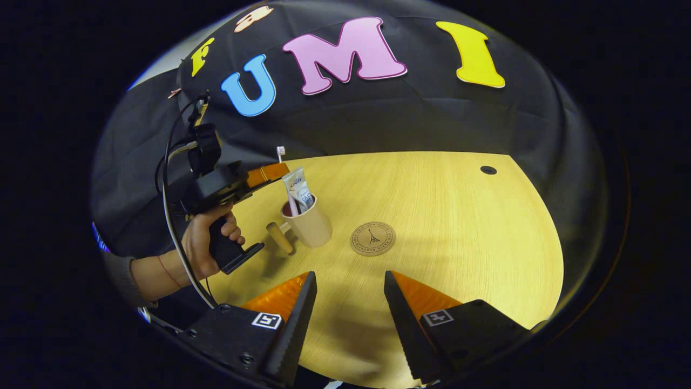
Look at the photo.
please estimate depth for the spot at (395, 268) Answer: Approximately 24.4 cm.
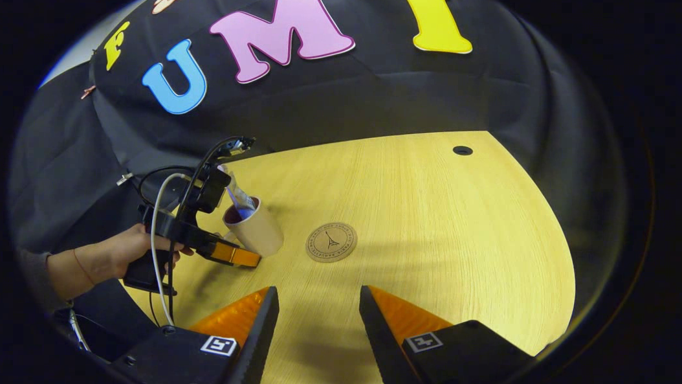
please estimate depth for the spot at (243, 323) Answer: Approximately 8.5 cm.
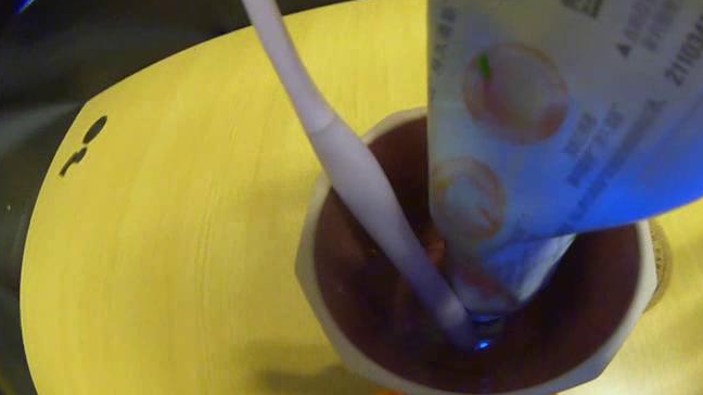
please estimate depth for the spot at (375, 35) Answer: Approximately 33.8 cm.
